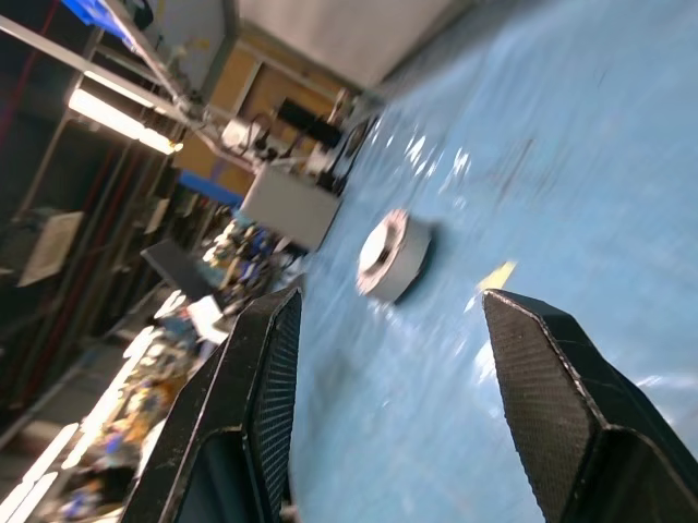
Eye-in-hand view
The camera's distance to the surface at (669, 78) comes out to 23 cm.
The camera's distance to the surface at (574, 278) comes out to 22 cm.
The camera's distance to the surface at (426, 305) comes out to 35 cm.
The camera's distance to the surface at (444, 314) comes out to 32 cm.
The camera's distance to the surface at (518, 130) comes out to 35 cm.
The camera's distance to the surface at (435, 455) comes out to 26 cm.
